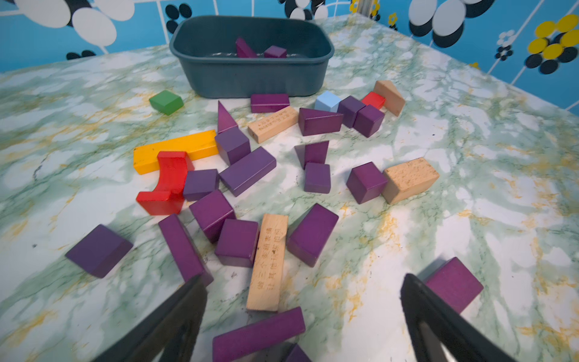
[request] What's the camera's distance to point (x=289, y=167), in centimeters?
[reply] About 25.8 centimeters.
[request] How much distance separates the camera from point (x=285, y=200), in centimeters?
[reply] About 22.9 centimeters.
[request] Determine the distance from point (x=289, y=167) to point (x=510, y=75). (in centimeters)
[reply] About 63.4 centimeters.
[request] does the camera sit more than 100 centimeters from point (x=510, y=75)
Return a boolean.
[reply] False
